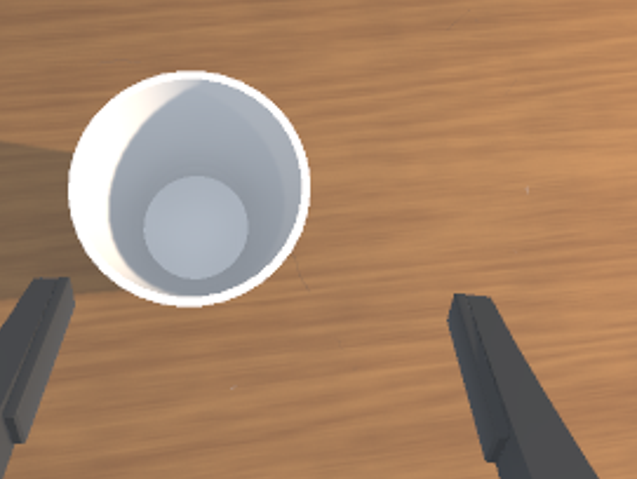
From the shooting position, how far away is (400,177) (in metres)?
0.35

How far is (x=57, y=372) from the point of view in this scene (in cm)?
30.8

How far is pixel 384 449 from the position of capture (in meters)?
0.33

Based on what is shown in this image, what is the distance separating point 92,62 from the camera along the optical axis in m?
0.33

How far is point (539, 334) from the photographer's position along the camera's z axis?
35.1cm

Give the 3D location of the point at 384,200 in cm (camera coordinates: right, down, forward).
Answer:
(3.5, -2.2, 34.6)

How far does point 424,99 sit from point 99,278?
0.655 feet

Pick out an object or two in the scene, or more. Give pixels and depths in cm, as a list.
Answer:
- cup [189,189]: 32.5 cm

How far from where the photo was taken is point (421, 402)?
0.34 m

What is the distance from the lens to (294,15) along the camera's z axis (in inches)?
13.83

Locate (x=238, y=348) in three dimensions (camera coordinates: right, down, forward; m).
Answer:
(-0.040, 0.053, 0.324)

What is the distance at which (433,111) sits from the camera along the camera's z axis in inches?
14.08
